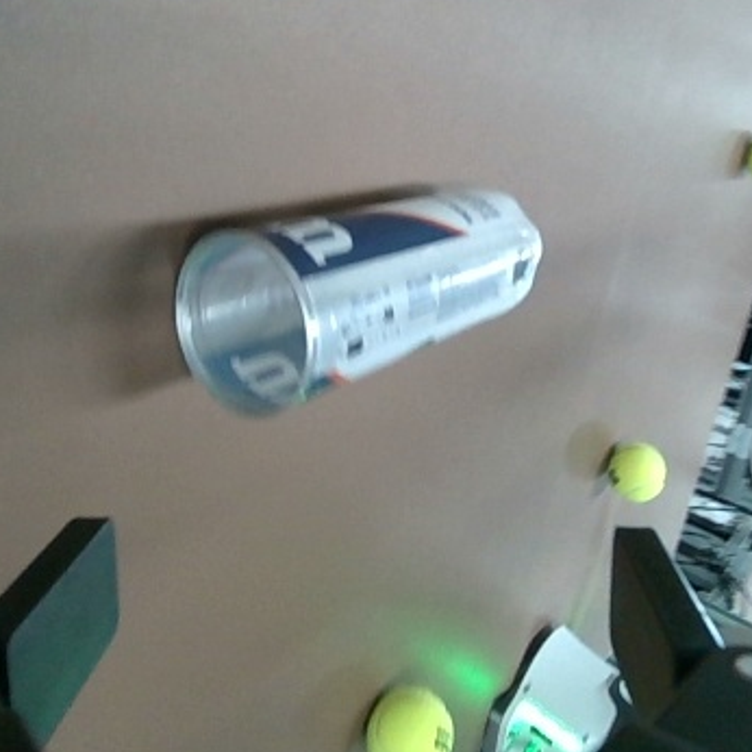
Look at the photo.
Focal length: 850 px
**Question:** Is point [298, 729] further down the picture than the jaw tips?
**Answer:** yes

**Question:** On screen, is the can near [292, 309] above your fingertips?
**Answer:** yes

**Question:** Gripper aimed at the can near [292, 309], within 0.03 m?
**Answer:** no

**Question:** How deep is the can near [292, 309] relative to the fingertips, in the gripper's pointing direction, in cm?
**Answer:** 17 cm

